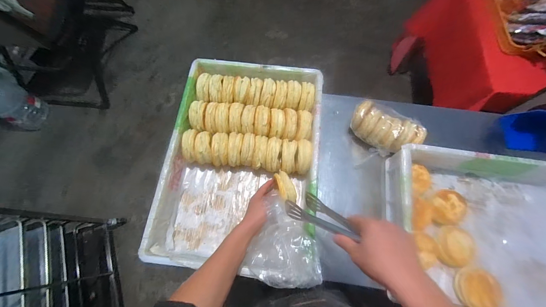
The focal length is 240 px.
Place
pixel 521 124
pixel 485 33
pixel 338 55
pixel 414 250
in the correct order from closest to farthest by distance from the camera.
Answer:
pixel 414 250
pixel 521 124
pixel 485 33
pixel 338 55

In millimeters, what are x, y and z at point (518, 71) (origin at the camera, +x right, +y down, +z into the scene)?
(1101, -370, 1077)

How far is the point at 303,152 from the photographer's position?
0.692m

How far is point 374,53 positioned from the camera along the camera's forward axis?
2.006 metres

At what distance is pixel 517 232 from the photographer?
0.693 meters

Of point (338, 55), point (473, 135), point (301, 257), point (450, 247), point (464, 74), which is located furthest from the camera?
point (338, 55)

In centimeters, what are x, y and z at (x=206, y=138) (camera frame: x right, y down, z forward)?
(-19.4, -4.3, 69.9)

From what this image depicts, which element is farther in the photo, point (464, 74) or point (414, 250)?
point (464, 74)

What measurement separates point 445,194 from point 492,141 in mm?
392

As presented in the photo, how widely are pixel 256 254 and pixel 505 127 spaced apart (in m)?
0.954

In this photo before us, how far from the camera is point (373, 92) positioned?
207.0 cm

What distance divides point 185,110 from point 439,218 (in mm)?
798

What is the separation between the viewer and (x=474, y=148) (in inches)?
36.76

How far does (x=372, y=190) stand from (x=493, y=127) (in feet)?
1.771

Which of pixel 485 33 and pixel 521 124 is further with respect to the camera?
pixel 485 33

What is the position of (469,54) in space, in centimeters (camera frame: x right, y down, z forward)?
(106.9, -53.8, 130.8)

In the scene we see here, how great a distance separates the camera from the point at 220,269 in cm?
46.0

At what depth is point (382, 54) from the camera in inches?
77.43

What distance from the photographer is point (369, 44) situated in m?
2.015

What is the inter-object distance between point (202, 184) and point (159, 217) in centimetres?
16.4

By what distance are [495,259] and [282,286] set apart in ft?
2.091

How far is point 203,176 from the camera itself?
0.755 m

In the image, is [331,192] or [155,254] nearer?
[155,254]
